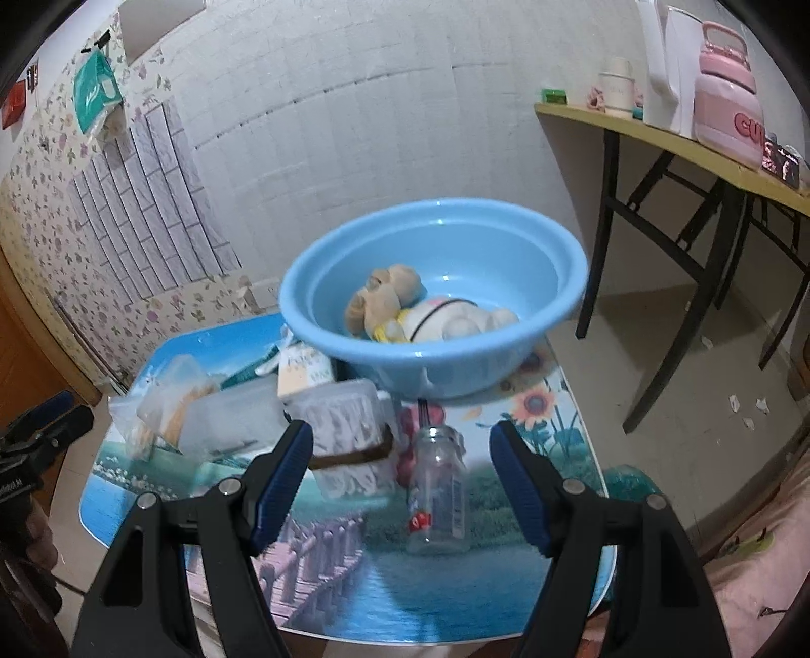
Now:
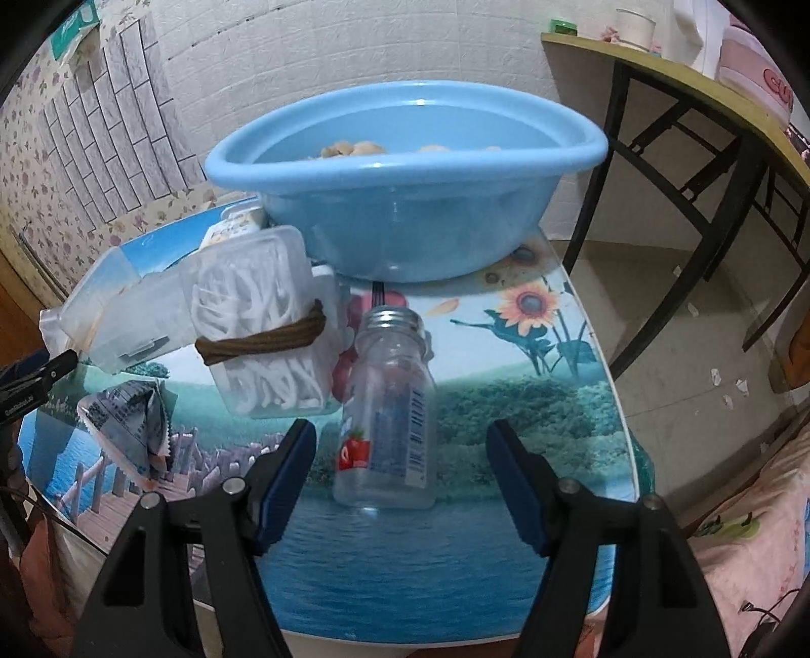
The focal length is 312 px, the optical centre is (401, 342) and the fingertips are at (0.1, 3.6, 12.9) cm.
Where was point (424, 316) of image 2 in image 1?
[457, 425]
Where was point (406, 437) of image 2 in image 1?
[451, 509]
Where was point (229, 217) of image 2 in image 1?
[300, 346]
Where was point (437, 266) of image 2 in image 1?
[465, 385]
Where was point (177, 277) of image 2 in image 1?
[260, 393]
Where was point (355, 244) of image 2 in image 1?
[407, 380]
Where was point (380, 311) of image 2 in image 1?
[429, 429]
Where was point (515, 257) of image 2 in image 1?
[524, 365]
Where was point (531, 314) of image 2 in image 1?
[535, 412]
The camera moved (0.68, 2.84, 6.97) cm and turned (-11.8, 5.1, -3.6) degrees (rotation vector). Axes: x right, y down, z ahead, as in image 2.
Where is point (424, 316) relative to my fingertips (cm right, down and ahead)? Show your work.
In image 1: (457, 425)
Lens distortion: too large to triangulate
Depth ≈ 17.0 cm
Right of the camera = (x - centre x) · depth / focal length = (424 - 401) · 17.0 / 312 = 1.3 cm
Down from the camera = (y - centre y) · depth / focal length = (316 - 342) · 17.0 / 312 = -1.4 cm
Offset = (right, down, depth) - fingertips = (1.3, -1.4, 17.0) - (0.1, 3.6, 12.9) = (1.2, -5.0, 4.1) cm
Would the fingertips close on that exact spot? no
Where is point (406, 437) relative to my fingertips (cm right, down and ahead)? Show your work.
In image 1: (451, 509)
Lens distortion: too large to triangulate
Depth ≈ 9.9 cm
Right of the camera = (x - centre x) · depth / focal length = (406 - 401) · 9.9 / 312 = 0.2 cm
Down from the camera = (y - centre y) · depth / focal length = (437 - 342) · 9.9 / 312 = 3.0 cm
Offset = (right, down, depth) - fingertips = (0.2, 3.0, 9.9) - (0.1, 3.6, 12.9) = (0.1, -0.6, -3.0) cm
Would the fingertips close on that exact spot? maybe
